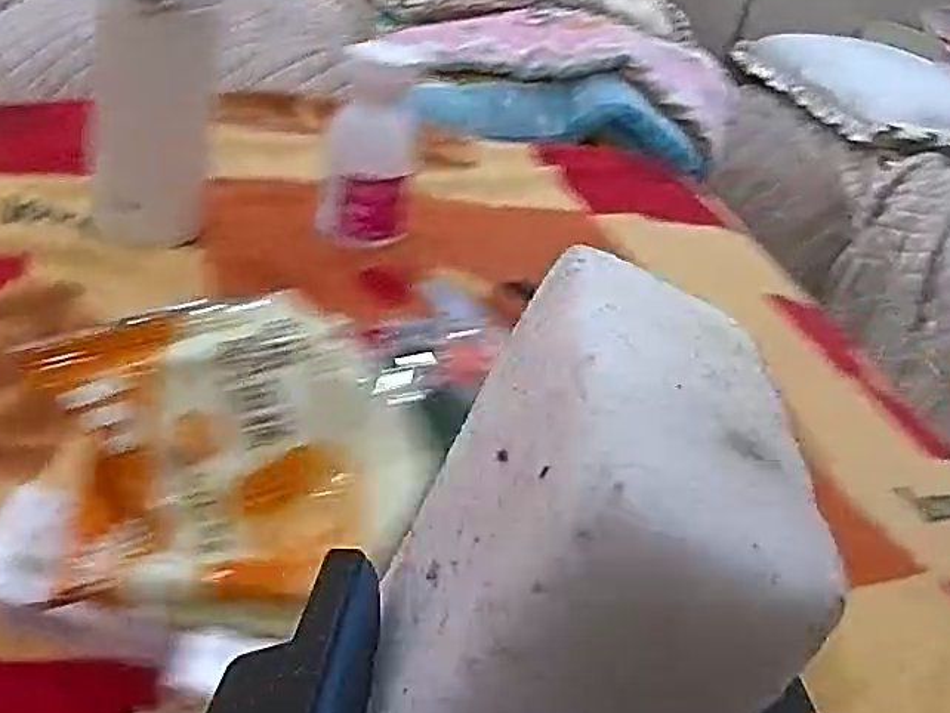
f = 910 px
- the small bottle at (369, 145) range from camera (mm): 467
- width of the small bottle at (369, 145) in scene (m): 0.049
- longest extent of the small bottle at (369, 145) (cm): 11.0
